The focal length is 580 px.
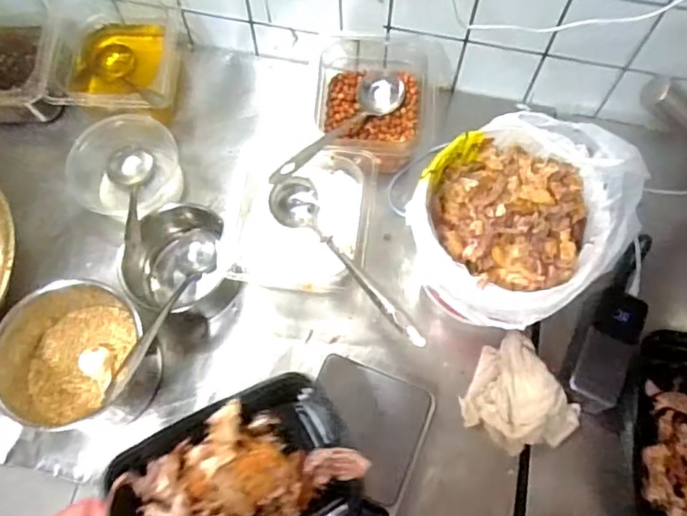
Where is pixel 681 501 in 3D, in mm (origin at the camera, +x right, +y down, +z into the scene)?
(348, 251, 596)

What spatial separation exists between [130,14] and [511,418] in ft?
2.41

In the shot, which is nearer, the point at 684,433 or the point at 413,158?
the point at 684,433

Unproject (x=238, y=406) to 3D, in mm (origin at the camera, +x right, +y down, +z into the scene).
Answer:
(-96, 135, 527)

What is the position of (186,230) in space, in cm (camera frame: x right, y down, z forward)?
(-19.3, -3.4, 71.4)

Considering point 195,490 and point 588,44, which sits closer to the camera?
point 195,490

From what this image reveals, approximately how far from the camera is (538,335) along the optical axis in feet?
2.25

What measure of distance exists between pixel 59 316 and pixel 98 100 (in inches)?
11.51

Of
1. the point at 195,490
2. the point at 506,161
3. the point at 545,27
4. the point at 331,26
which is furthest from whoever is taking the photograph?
the point at 331,26

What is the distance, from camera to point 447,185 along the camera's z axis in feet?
2.06

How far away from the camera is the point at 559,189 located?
0.57 m

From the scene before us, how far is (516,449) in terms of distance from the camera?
2.062ft

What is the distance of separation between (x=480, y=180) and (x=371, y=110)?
0.673 feet

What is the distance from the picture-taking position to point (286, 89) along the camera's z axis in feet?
2.70

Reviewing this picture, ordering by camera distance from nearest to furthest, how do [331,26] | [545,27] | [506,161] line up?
[506,161] → [545,27] → [331,26]

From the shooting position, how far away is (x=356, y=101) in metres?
0.76

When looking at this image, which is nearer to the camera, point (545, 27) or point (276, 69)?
point (545, 27)

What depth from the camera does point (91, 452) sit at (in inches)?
25.73

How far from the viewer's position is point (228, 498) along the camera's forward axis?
0.49 metres

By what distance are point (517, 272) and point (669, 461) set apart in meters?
0.27

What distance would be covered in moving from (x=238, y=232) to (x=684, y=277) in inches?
21.59

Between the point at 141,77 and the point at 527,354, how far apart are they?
24.50 inches

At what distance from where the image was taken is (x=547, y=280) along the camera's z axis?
575 mm
